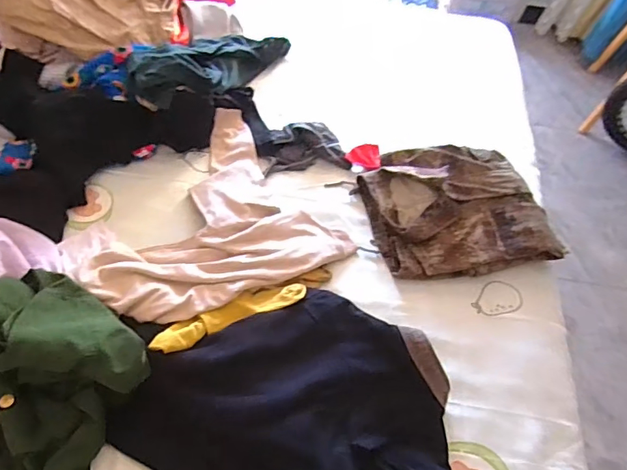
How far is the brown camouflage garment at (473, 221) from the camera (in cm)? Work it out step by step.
Opposite edges: (366, 214), (547, 215)
Physical size ≈ 40.4 cm
Size in pixels = √((547 - 366)² + (215 - 214)²) = 181 px
Focal length ≈ 480 px
Depth = focal length · physical size / size in pixels = 480 · 40.4 / 181 = 107.1 cm
